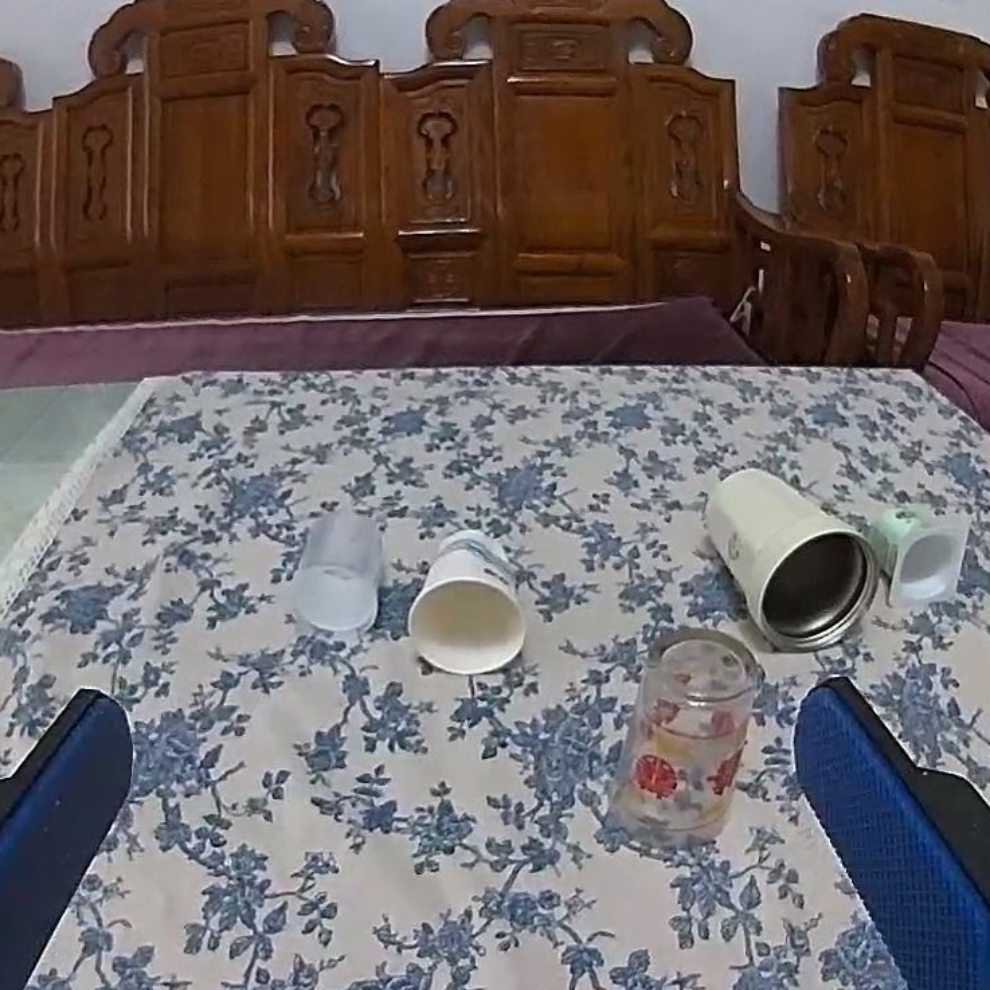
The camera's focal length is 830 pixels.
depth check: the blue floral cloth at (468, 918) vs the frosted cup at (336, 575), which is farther The farther one is the frosted cup.
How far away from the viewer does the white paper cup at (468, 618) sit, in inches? Roughly 19.5 in.
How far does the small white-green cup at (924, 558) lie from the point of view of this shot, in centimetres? I'd say 54.1 cm.
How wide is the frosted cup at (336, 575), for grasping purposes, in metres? 0.058 m, roughly.
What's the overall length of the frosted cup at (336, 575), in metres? 0.089 m, roughly.
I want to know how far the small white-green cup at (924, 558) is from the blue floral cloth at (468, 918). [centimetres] Roughly 41.5 cm in a straight line.
